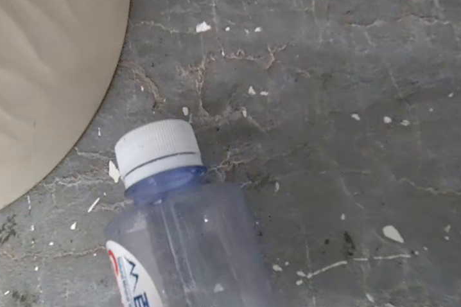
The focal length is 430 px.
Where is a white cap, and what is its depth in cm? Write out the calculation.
Position in the image: (153, 149)
Endpoints: (116, 162), (196, 138)
Apparent size = sqrt((196 - 116)**2 + (162 - 138)**2) = 84 px
Real size ~ 3.1 cm
Distance from the camera = focal length * real size / apparent size = 430 * 3.1 / 84 = 15.9 cm
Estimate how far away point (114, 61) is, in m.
0.200
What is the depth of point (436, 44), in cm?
19.0
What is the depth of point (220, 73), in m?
0.201
